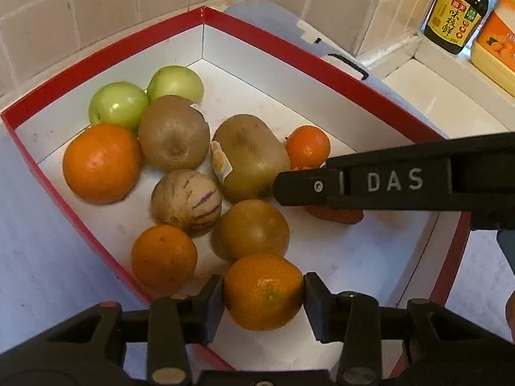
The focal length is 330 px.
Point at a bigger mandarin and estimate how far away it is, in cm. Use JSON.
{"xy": [103, 160], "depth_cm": 18.9}
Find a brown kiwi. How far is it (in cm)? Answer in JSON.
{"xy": [173, 130], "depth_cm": 20.2}
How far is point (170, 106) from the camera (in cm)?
20.8
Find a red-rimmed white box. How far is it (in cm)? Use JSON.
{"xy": [397, 257], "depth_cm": 23.6}
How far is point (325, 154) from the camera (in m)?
0.244
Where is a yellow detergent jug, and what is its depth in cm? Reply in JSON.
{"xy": [503, 48], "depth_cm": 38.0}
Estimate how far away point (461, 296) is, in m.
0.225
